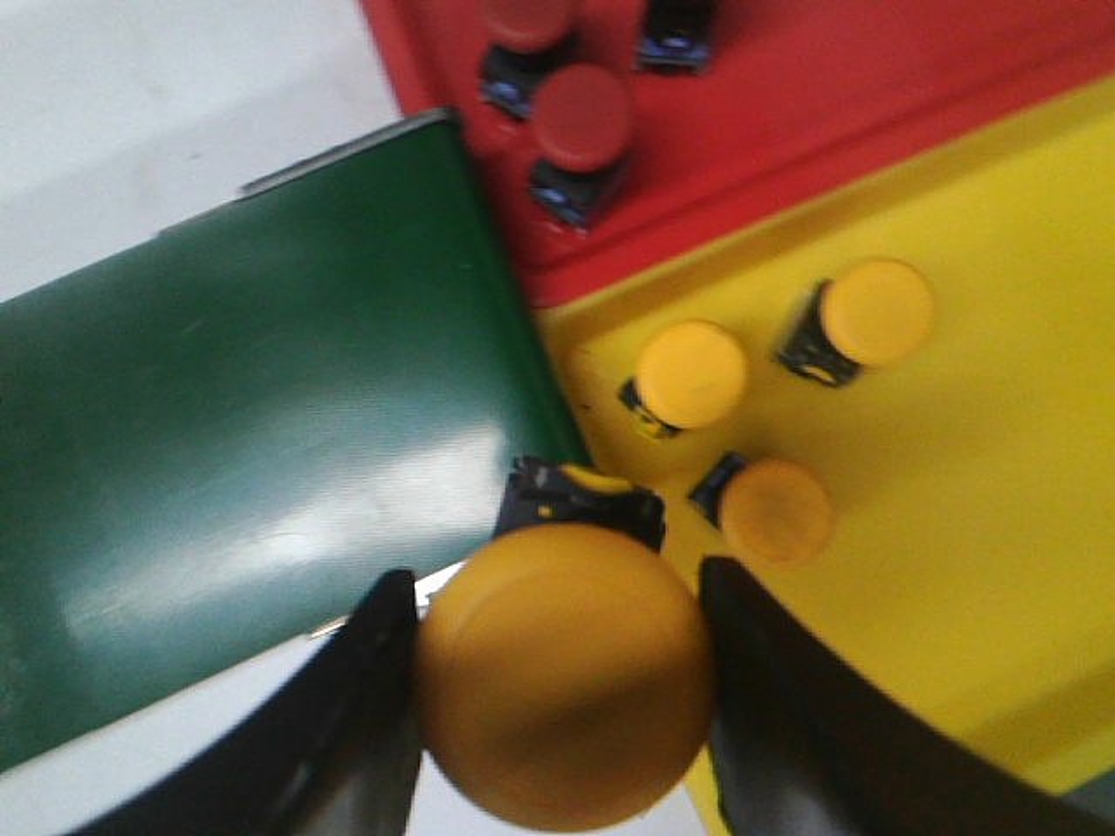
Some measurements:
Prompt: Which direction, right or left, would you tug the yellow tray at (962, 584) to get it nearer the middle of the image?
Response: Left

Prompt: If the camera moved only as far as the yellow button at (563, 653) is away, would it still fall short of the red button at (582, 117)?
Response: Yes

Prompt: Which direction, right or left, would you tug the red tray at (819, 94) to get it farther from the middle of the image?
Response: Right

